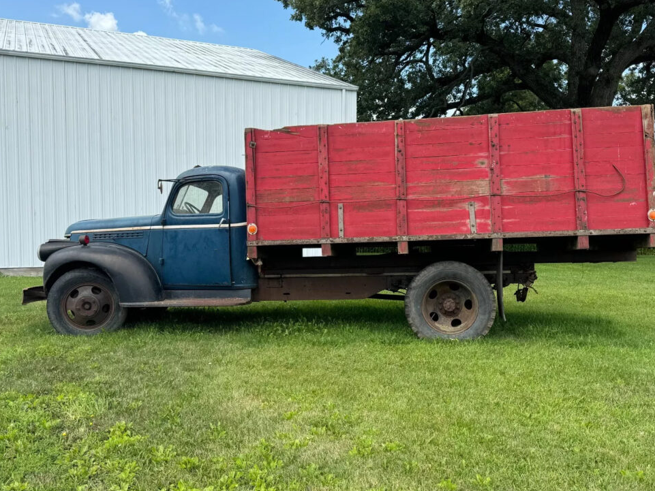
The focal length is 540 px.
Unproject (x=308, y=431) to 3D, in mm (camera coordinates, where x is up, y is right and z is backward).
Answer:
(-1223, -125, -3525)

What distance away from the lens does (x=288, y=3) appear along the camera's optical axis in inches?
820

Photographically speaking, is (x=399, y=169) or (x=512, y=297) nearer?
(x=399, y=169)

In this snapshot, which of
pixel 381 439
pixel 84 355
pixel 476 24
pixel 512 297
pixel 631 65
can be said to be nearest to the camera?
pixel 381 439

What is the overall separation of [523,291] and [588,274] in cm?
784

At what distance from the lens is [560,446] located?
3.26 m

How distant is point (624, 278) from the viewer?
1256cm

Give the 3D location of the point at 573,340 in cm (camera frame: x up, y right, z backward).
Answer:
(-107, 275, -597)

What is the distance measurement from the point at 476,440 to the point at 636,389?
1.84 m

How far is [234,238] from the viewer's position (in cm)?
650

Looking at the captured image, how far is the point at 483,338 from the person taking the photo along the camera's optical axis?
6.06m

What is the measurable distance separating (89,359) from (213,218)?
2117 mm

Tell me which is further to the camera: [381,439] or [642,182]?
[642,182]

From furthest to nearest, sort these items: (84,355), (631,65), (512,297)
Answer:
(631,65)
(512,297)
(84,355)

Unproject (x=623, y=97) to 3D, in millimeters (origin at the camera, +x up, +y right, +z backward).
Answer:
(5905, 11787, -21285)

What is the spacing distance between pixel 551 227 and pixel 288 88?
11004mm

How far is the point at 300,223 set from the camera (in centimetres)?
611

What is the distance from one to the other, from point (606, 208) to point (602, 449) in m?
3.19

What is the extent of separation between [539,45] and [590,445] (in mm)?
18661

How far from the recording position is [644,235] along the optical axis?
578cm

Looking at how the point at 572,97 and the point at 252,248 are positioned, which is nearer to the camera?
the point at 252,248

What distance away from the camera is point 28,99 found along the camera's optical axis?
13228 millimetres

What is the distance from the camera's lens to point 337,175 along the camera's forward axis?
6.01 meters
